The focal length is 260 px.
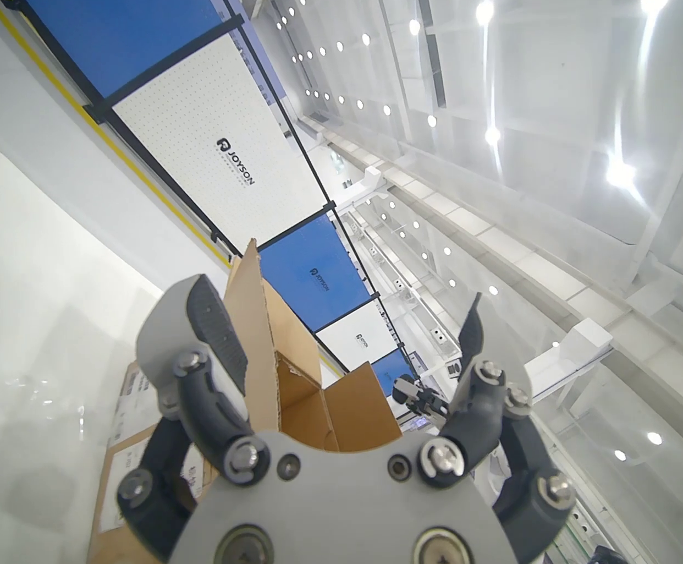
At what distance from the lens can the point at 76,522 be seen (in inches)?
8.39

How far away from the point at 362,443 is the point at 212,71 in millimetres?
2399

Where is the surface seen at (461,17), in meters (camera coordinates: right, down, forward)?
(1.996, -4.437, 4.031)

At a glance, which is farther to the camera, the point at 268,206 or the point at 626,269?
the point at 626,269

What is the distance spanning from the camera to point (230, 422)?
7.0 centimetres

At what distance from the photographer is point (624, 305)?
4016 mm

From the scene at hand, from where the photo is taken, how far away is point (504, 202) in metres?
5.442

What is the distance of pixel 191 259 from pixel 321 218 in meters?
1.251

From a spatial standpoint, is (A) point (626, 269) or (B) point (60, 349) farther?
(A) point (626, 269)

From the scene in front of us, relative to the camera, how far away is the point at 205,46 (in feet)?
5.540

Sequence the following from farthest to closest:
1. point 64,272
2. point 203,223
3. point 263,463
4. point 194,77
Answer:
point 203,223
point 194,77
point 64,272
point 263,463

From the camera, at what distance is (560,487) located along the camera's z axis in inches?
2.31

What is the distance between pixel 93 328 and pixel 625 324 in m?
6.053

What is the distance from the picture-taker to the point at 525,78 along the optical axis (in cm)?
383.5

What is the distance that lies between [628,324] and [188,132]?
20.759 feet

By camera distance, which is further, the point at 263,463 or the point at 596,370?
the point at 596,370

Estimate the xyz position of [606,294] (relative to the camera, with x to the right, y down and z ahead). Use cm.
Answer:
(461.7, 21.3, 424.7)

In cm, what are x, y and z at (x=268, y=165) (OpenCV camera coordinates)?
(-62.2, -99.1, 221.1)

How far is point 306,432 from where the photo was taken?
513mm

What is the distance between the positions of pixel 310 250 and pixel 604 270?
5.090m

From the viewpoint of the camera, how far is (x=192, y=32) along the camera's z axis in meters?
1.634

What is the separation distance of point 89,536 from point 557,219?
6193 millimetres

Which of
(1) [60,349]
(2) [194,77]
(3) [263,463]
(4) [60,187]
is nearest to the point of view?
(3) [263,463]
